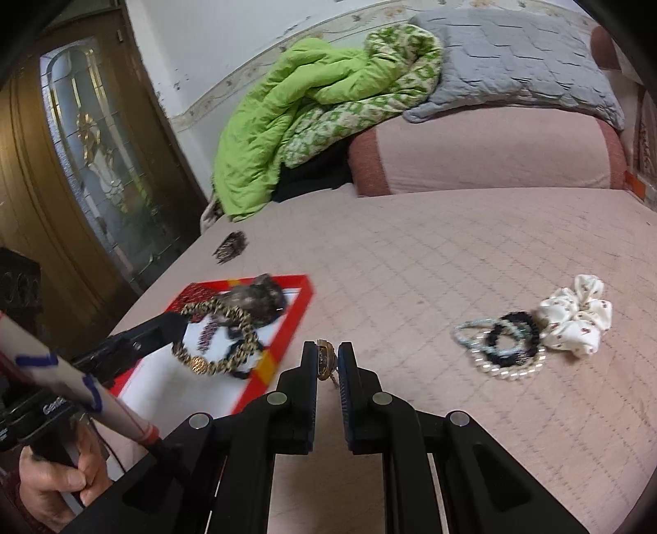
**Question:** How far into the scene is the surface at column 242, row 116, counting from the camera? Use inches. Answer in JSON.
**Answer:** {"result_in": 26.8}

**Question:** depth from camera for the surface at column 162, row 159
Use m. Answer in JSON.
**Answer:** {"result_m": 0.924}

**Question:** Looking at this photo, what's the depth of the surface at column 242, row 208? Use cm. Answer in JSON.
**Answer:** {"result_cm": 70.0}

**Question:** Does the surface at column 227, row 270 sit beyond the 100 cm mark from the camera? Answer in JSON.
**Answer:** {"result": false}

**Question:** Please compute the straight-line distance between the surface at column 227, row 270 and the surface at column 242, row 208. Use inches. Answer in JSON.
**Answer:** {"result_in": 11.0}

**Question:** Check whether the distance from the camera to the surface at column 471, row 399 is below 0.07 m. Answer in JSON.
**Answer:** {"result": false}

